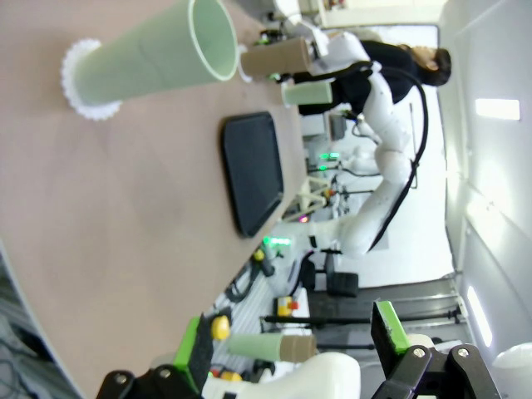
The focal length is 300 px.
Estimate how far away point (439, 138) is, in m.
3.393
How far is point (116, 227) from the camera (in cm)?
33.4
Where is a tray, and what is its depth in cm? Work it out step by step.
Location: (253, 169)
Endpoints: (244, 115), (261, 226)
Apparent size = sqrt((261 - 244)**2 + (226 - 115)**2) = 112 px
Physical size ~ 26.4 cm
Depth = focal length * physical size / apparent size = 300 * 26.4 / 112 = 70.7 cm
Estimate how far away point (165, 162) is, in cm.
42.4
